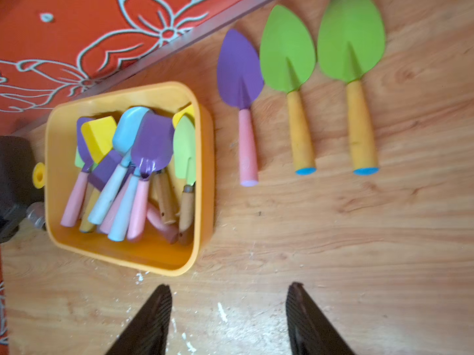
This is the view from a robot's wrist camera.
Input: which way would the shovel handle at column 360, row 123 have to go, left or right, to be in the middle of the frame horizontally?
Output: left
Input: Please say whether the shovel handle appears left or right of the purple shovel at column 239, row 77 in the photo.
Output: right
